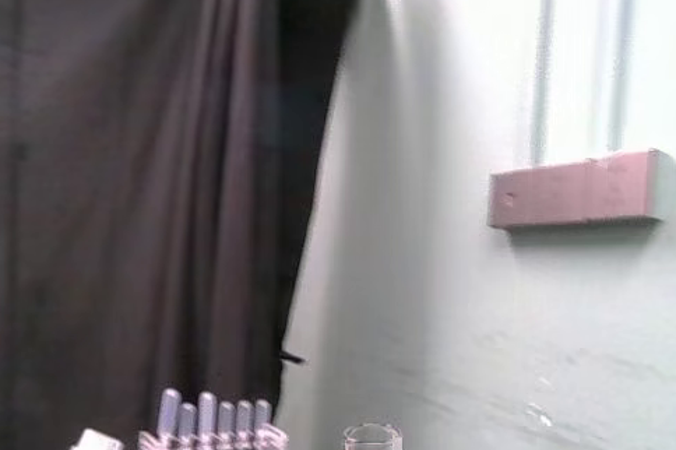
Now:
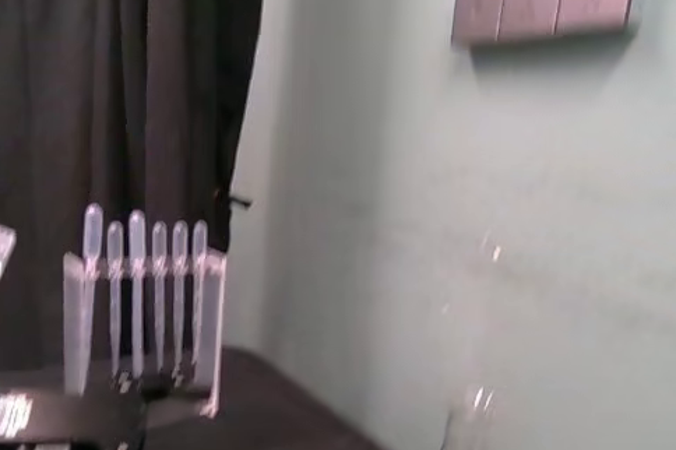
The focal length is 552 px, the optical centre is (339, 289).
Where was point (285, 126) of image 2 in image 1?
[335, 288]
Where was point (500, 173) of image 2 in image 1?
[543, 344]
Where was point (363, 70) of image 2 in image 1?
[409, 244]
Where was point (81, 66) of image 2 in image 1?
[159, 244]
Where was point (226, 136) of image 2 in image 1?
[282, 299]
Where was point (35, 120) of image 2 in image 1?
[115, 290]
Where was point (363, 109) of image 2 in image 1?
[409, 278]
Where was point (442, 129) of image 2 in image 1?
[484, 300]
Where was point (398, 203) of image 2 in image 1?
[445, 366]
